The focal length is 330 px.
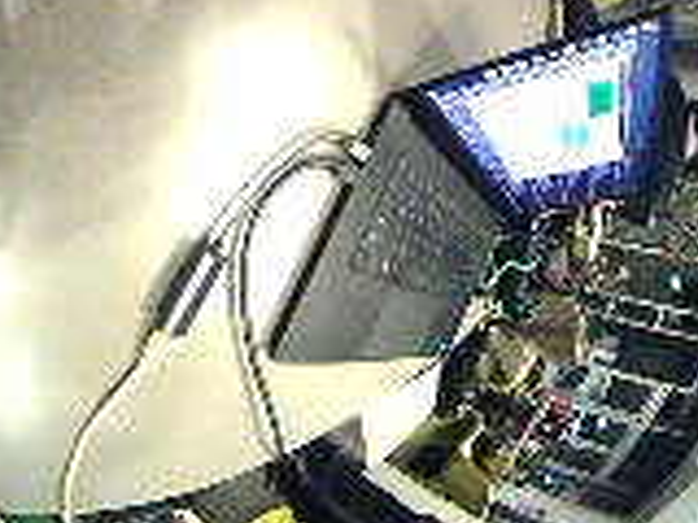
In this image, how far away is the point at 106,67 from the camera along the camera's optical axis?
0.123 meters

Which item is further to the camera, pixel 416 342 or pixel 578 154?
pixel 416 342

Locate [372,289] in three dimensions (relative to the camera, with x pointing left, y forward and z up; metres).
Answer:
(-0.023, 0.327, -0.028)

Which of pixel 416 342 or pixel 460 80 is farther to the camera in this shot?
pixel 416 342

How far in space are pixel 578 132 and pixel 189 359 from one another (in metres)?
0.391

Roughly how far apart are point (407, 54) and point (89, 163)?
278mm

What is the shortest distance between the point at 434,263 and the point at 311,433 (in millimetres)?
244

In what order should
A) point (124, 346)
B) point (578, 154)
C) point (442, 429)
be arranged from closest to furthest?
1. point (124, 346)
2. point (578, 154)
3. point (442, 429)

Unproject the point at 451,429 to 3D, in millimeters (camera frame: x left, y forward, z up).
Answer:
(-702, 2313, -1249)

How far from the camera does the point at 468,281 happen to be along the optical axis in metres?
0.500

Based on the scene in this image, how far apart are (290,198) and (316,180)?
2.7cm

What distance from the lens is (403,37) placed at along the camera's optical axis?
0.251 m

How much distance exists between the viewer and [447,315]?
0.483 metres

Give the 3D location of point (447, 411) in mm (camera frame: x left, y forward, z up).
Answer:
(-670, 2324, -1108)

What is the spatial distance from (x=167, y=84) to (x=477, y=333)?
260.3cm

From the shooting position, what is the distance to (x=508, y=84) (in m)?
0.215

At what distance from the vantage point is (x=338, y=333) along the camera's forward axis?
0.315 m

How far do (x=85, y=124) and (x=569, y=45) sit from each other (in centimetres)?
30.8

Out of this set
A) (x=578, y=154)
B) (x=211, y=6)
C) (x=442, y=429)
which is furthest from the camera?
(x=442, y=429)

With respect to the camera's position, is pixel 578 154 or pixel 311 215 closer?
pixel 311 215

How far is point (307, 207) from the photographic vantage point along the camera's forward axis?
0.829 feet

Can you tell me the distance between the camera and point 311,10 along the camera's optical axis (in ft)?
0.600

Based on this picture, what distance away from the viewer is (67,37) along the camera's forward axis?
10.2cm
